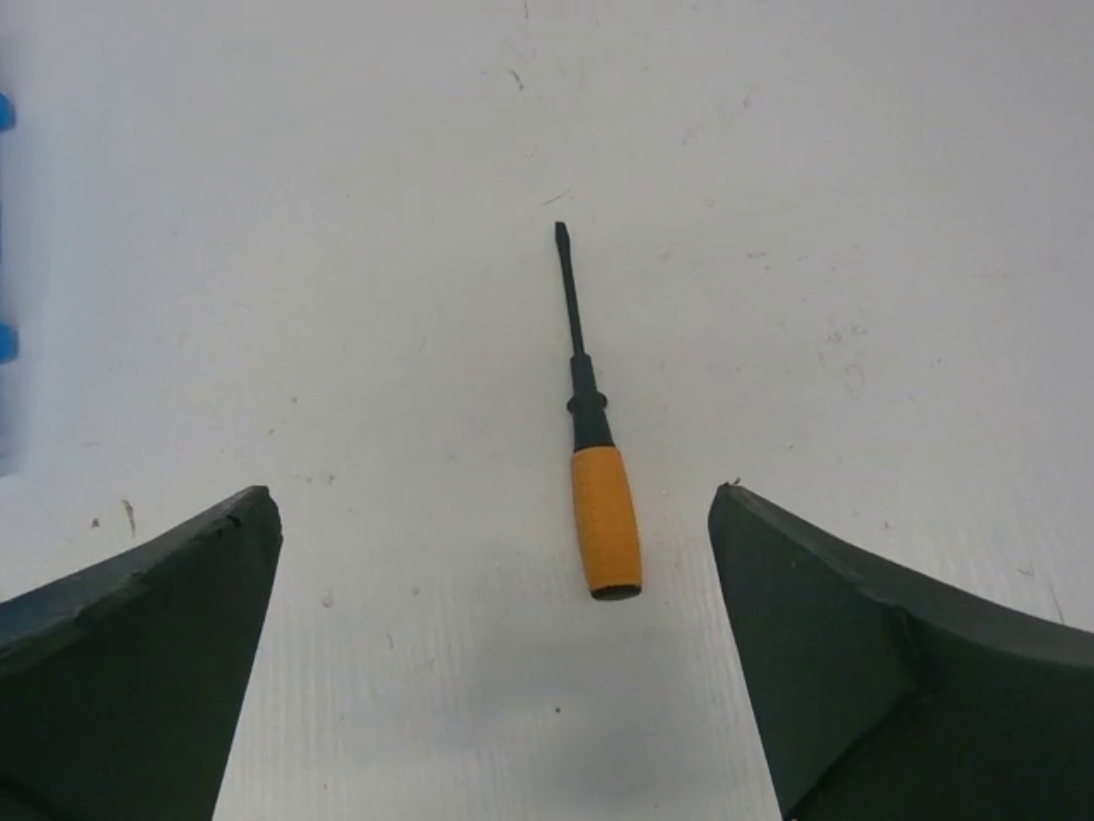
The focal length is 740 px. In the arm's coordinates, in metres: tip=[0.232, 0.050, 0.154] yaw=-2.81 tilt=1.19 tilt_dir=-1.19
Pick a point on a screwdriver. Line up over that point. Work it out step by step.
Screwdriver: at (604, 519)
Where the gripper would land: (553, 573)
Gap right in the image ≈ 0.021 m
Gap up in the image ≈ 0.017 m
Image right, in the arm's axes = (cos(yaw), sin(yaw)) = (cos(-2.81), sin(-2.81)) = (-0.946, -0.326)
Image up, in the arm's axes = (-sin(yaw), cos(yaw)) = (0.326, -0.946)
Move = gap right × image right + gap up × image up = 0.021 × (-0.946, -0.326) + 0.017 × (0.326, -0.946) = (-0.014, -0.023) m
Target = tip + move = (0.232, 0.050) + (-0.014, -0.023) = (0.218, 0.027) m
Length of the move = √((-0.014)² + (-0.023)²) = 0.027 m
Lined up already (within 0.02 m)? 0.027 ≥ 0.02, so no
